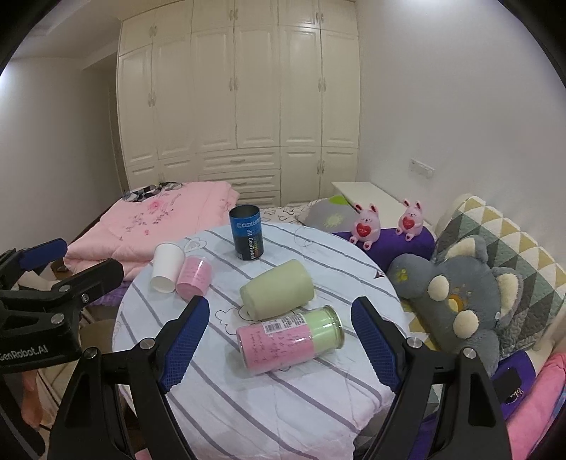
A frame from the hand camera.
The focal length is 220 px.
Query: camera distance: the spot at [307, 136] less than the spot at [105, 189]?
Result: Yes.
Query: Locate a white cup with one point.
Result: [165, 267]
Query: For this photo, is the blue can or the spot at [457, 174] closer to the camera?
Result: blue can
